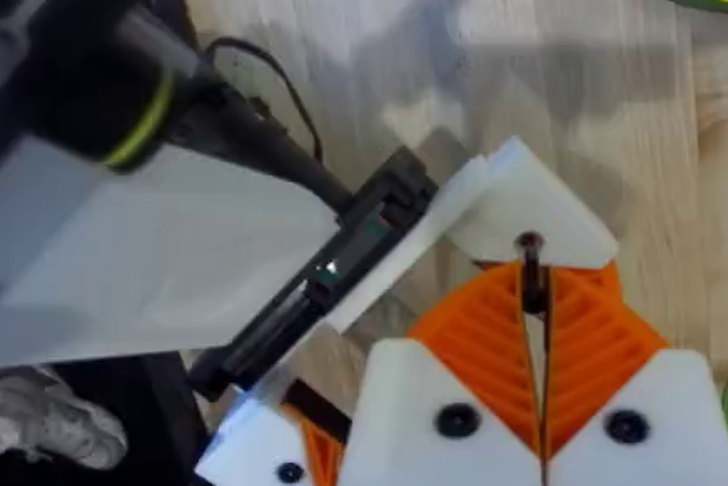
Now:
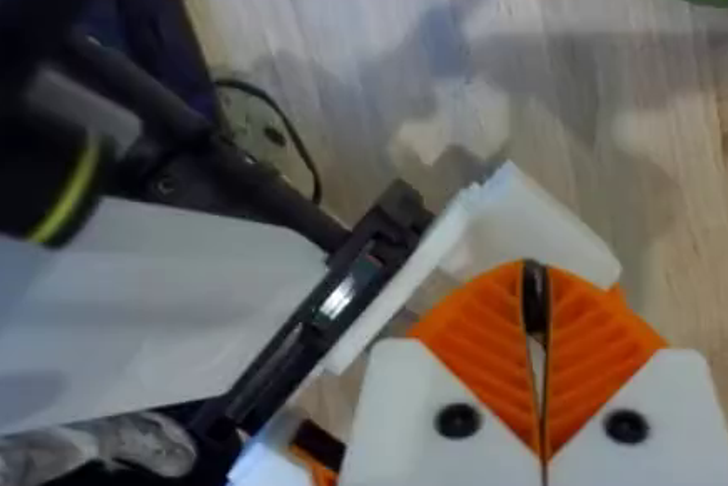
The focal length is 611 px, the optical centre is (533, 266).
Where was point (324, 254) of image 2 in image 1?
[335, 213]
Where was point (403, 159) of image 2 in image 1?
[388, 137]
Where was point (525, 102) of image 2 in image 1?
[513, 89]
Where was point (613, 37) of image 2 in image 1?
[602, 32]
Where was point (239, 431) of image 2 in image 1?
[234, 385]
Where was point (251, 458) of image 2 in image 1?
[242, 413]
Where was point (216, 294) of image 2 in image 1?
[239, 240]
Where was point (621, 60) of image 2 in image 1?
[608, 55]
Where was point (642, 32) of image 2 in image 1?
[629, 29]
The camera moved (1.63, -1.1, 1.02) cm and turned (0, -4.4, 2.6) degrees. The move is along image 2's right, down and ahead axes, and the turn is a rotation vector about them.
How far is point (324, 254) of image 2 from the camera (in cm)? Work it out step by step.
Same point in image 1: (335, 213)
Lens distortion: small
Without the rotation = (335, 213) rotated by (0, 4.4, -2.6) degrees = (384, 222)
Shift in x = 384 - 324 = 60 px
Pixels from centre = 384 - 533 = -149 px
Depth = (focal length * move right - pixels from centre * move ahead) / shift = (611 * 1.63 - (-149) * 1.02) / 60 = (995.93 - (-151.98)) / 60 = 1147.91 / 60 = 19.1 cm
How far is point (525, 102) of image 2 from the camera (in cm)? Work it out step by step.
Same point in image 1: (513, 89)
Lens distortion: small
Without the rotation = (513, 89) rotated by (0, 4.4, -2.6) degrees = (552, 89)
Shift in x = 552 - 525 = 27 px
Pixels from centre = 552 - 533 = 19 px
Depth = (focal length * move right - pixels from centre * move ahead) / shift = (611 * 1.63 - 19 * 1.02) / 27 = (995.93 - 19.38) / 27 = 976.55 / 27 = 36.2 cm
